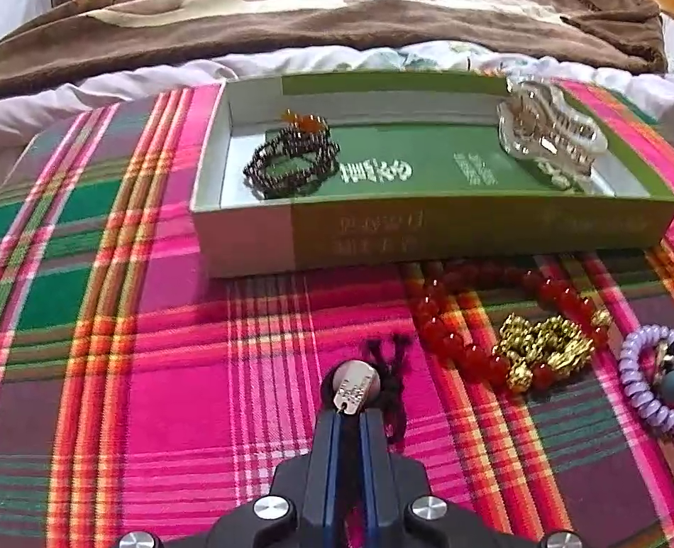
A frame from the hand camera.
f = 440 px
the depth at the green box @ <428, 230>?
Approximately 174 millimeters.
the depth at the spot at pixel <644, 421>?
Approximately 131 millimeters.
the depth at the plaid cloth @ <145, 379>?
Approximately 146 millimeters.
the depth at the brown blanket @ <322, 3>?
Approximately 762 millimeters.
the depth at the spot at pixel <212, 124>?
Approximately 211 millimeters.
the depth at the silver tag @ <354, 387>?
Approximately 131 millimeters.
